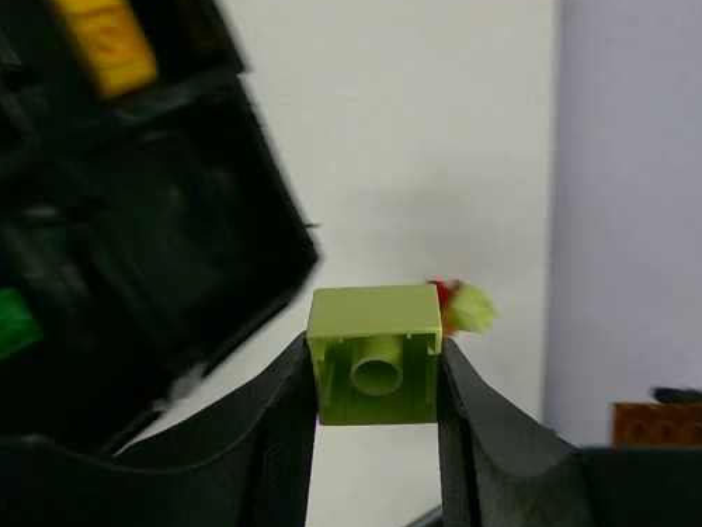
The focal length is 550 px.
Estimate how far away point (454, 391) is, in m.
0.10
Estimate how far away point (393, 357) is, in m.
0.13
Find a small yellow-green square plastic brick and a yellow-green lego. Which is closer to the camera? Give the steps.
Small yellow-green square plastic brick: at (372, 337), depth ≈ 13.1 cm
Yellow-green lego: at (473, 309), depth ≈ 58.0 cm
Comparison: 13.1 < 58.0
Answer: small yellow-green square plastic brick
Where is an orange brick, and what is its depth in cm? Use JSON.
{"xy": [701, 425], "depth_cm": 25.9}
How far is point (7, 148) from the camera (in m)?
0.24
